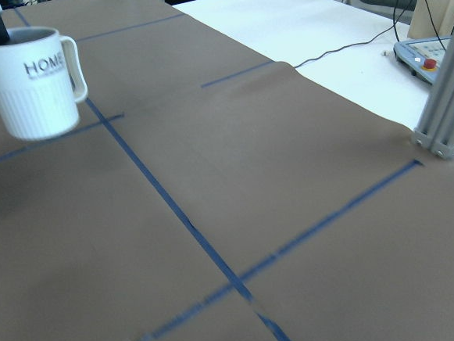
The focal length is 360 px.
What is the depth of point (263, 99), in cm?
69.4
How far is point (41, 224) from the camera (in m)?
0.471
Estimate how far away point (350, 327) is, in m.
0.361
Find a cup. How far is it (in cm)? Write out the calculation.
Pixel: (32, 73)
Edges: (19, 28), (48, 138)
Size in the image = √((48 - 19)² + (138 - 28)²) = 114 px
Actual size ≈ 12.3 cm
Distance = focal length · actual size / size in the image = 360 · 12.3 / 114 = 38.8 cm
